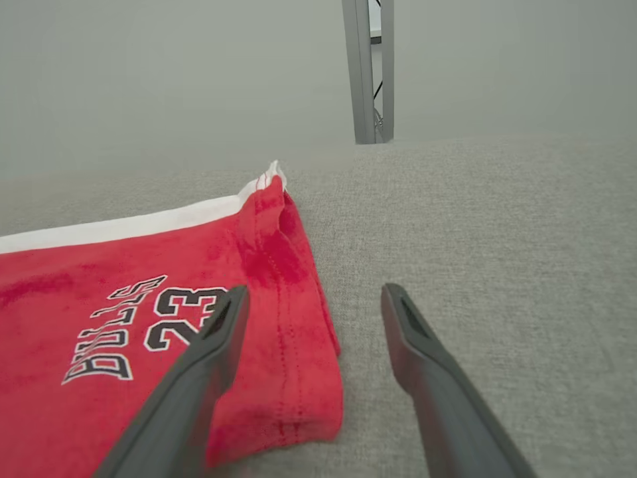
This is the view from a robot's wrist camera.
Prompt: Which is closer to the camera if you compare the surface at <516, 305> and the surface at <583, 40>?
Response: surface at <516, 305>

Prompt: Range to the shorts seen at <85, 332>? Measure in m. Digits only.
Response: 0.131

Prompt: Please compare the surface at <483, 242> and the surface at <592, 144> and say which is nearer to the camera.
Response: surface at <483, 242>

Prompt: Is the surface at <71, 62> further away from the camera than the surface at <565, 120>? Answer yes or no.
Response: Yes

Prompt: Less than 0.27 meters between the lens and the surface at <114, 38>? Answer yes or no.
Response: No

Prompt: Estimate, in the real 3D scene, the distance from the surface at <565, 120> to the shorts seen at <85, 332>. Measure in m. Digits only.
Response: 0.643

